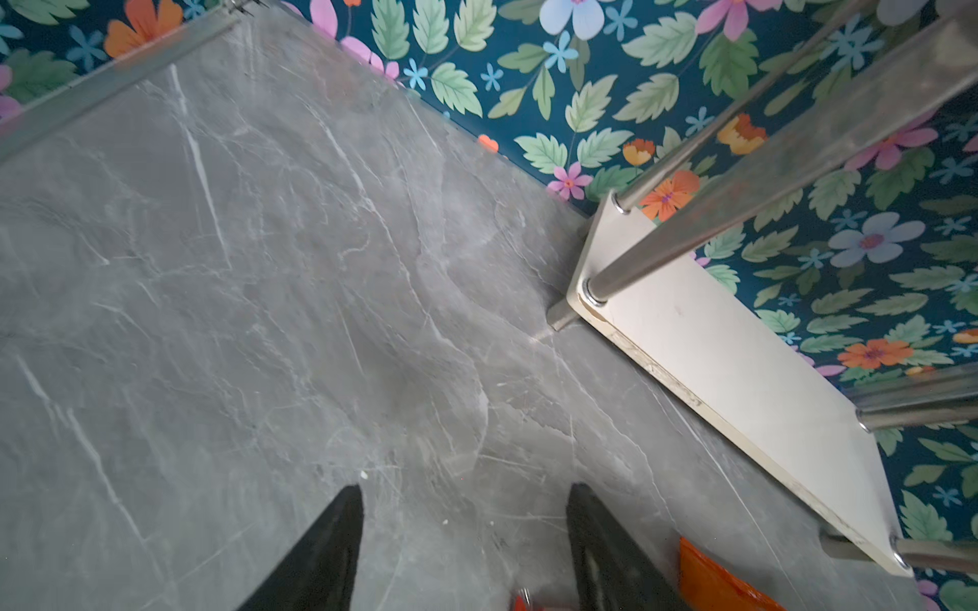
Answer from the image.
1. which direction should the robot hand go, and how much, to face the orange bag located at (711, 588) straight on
8.3in right / 10.0in down
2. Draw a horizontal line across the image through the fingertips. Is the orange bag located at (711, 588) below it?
yes
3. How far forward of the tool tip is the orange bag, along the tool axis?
3.9in
